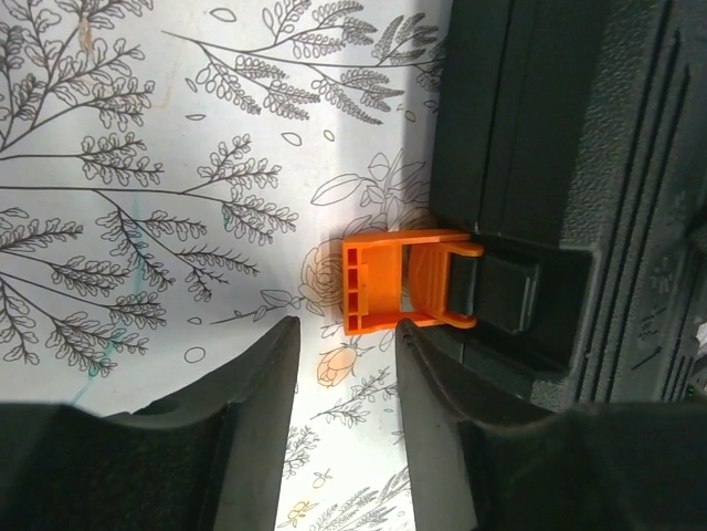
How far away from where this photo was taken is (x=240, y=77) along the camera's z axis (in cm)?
11.9

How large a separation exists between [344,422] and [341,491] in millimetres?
39

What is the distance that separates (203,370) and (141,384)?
0.019m

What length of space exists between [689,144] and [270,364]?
153 millimetres

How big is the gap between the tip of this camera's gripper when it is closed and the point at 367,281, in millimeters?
18

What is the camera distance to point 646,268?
0.153 m

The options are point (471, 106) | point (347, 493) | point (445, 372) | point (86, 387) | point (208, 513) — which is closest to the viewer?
point (208, 513)

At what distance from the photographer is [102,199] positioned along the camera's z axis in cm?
10.9

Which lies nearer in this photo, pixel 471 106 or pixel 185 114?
pixel 185 114

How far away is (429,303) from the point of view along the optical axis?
0.535ft

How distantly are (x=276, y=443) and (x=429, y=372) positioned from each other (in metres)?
0.043

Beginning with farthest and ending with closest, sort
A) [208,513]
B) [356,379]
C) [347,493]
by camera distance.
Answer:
[347,493] → [356,379] → [208,513]

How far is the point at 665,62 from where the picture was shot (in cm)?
11.7

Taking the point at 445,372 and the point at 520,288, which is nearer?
the point at 445,372

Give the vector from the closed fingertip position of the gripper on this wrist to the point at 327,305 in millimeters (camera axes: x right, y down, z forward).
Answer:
(-7, -6, 11)

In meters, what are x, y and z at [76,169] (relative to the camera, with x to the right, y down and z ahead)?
(-0.069, -0.025, 0.104)

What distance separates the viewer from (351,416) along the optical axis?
185mm

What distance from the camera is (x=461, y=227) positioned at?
0.154m

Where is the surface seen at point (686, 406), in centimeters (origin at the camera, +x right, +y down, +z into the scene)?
(2.7, 1.1, 3.4)

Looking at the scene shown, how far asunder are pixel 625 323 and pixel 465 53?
112 millimetres

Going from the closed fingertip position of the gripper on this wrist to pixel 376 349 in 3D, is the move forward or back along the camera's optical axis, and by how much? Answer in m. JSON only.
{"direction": "forward", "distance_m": 0.032}

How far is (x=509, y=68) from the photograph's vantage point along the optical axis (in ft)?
0.421

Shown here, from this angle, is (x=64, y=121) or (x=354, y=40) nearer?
(x=64, y=121)

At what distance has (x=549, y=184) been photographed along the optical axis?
0.122 meters

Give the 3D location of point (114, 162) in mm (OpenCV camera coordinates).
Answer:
(-61, -28, 108)

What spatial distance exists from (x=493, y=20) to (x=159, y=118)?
10.3cm

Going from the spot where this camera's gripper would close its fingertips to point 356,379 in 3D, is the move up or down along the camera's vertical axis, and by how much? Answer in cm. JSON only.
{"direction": "down", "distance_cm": 2.7}
